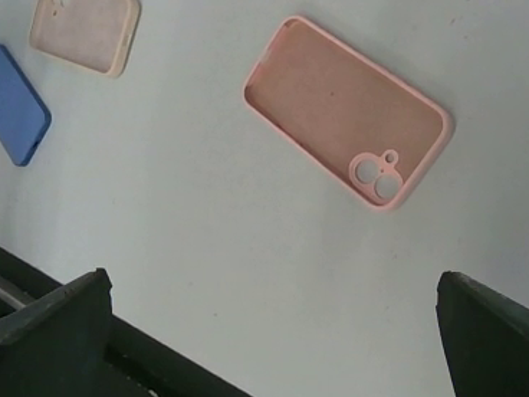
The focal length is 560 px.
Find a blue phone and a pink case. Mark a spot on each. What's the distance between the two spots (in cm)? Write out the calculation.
Blue phone: at (17, 115), depth ~ 59.1 cm
Pink case: at (362, 122), depth ~ 36.8 cm
Offset in the image plane ~ 33.4 cm
Depth offset = 59.1 - 36.8 = 22.3 cm
Straight-line distance = sqrt(offset in the image plane**2 + depth offset**2) = sqrt(33.4**2 + 22.3**2) = 40.2 cm
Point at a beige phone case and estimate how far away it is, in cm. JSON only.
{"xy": [85, 25], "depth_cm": 53.9}
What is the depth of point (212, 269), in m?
0.439
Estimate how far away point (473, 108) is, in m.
0.332
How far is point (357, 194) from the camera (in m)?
0.363
